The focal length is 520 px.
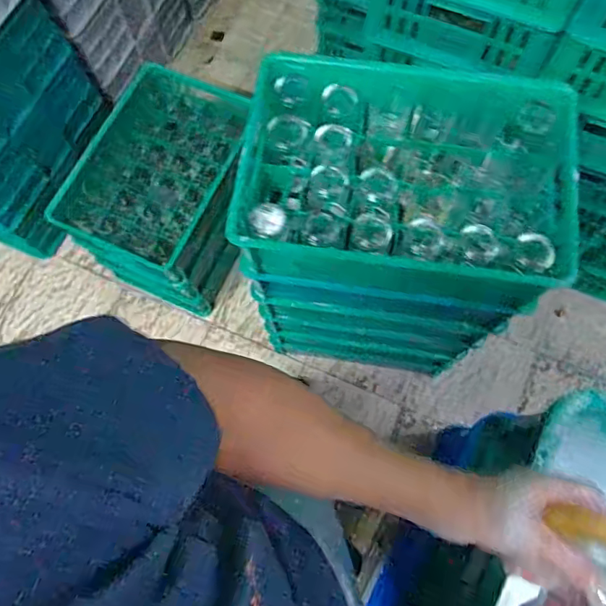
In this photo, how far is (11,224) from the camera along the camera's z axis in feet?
4.743

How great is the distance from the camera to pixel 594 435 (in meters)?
0.594

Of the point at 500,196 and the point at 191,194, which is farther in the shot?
the point at 191,194

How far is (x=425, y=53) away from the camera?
962 millimetres

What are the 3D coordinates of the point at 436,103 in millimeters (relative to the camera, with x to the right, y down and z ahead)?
(218, -326, 838)

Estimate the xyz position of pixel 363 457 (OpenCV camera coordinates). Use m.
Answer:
(0.050, 0.127, 0.431)

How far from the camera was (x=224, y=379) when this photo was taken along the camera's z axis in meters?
0.397

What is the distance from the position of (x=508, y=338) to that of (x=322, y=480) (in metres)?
1.212

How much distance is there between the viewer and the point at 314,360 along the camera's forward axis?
148.0 cm

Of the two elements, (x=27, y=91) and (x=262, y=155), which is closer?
(x=262, y=155)

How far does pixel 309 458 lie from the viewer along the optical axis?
16.56 inches

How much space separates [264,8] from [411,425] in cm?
162.0

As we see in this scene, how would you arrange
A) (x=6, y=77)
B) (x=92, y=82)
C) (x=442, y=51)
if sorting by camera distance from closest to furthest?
(x=442, y=51) < (x=6, y=77) < (x=92, y=82)

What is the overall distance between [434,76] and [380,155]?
0.148 metres

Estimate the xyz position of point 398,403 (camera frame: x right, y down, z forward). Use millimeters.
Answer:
(267, 281, 1449)

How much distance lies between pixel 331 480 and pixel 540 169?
2.037 ft

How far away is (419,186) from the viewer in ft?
2.828

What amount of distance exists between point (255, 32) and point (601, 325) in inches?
62.49

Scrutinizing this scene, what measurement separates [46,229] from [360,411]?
1.066 meters

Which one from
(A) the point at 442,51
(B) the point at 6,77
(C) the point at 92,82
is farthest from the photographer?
(C) the point at 92,82

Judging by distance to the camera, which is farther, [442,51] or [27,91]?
[27,91]

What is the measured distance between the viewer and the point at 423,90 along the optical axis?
2.737ft

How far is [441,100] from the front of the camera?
83.4 centimetres
